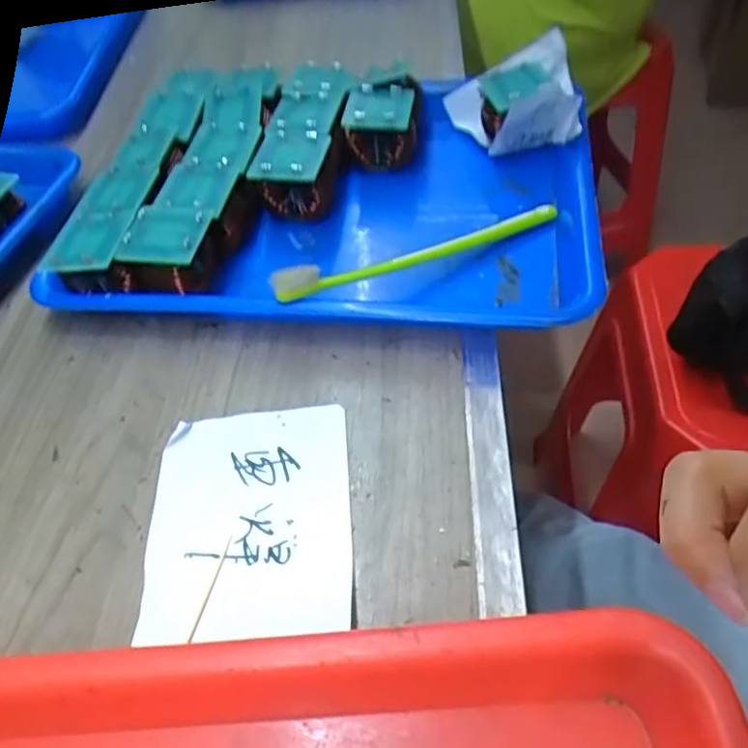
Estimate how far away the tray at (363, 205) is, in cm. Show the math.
Endpoints: (32, 277), (605, 299)
Real size ≈ 38.8 cm
Apparent size = √((605 − 32)² + (299 − 277)²) = 573 px
Focal length ≈ 630 px
Distance = focal length × real size / apparent size = 630 × 38.8 / 573 = 42.7 cm
